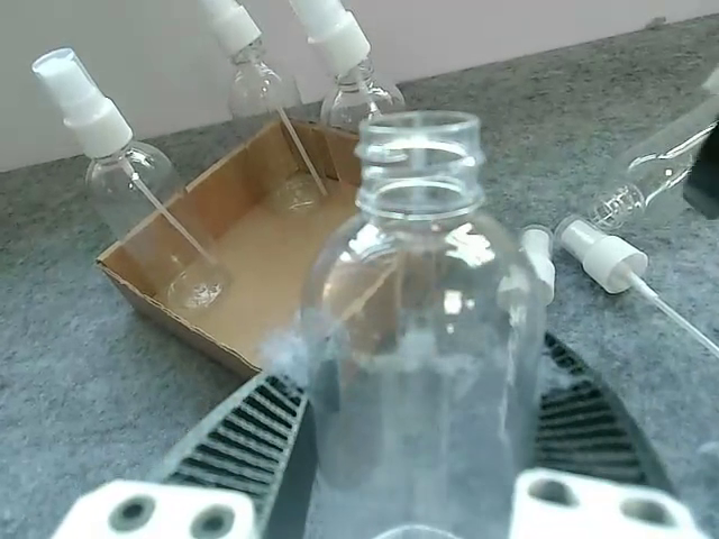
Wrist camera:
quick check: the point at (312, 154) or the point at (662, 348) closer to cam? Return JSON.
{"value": "point at (662, 348)"}
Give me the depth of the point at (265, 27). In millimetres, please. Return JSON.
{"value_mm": 391}
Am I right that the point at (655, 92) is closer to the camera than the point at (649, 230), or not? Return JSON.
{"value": false}
